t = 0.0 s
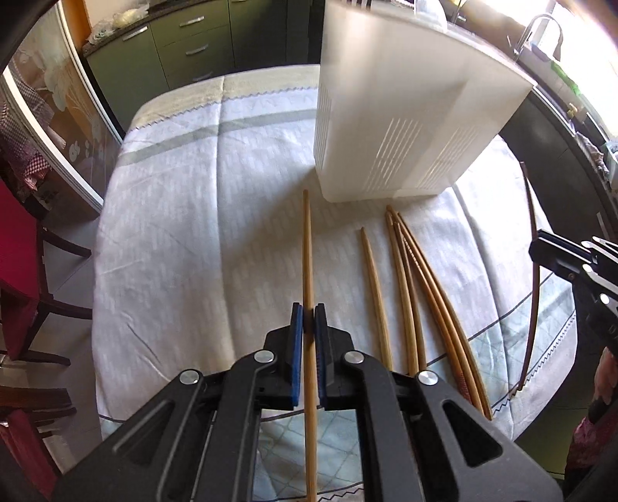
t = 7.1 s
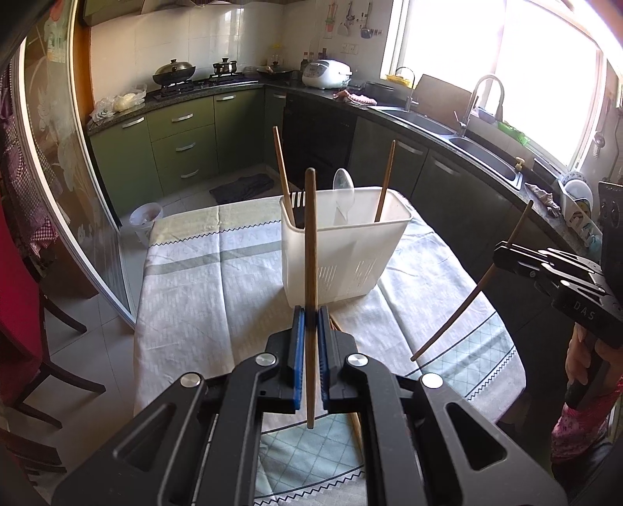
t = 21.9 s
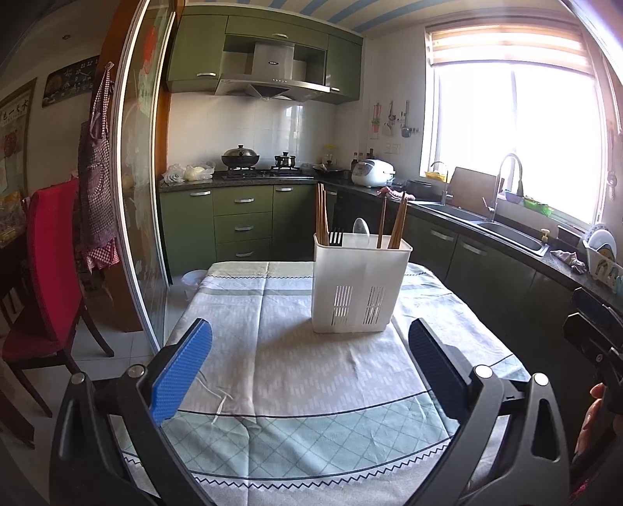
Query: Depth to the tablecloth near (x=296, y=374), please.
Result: 30.3 centimetres.
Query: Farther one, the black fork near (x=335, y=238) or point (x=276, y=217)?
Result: Point (x=276, y=217).
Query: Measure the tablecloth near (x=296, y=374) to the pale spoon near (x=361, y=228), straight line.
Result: 24.2 centimetres.
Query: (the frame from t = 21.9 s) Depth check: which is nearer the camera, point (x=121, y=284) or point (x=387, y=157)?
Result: Point (x=121, y=284).
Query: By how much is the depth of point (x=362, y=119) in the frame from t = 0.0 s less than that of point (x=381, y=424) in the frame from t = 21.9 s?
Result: 11.6 centimetres.
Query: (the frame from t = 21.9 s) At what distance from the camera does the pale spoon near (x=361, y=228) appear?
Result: 37.7 centimetres.
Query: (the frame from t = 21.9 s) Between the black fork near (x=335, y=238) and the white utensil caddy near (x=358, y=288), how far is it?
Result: 8.8 centimetres.
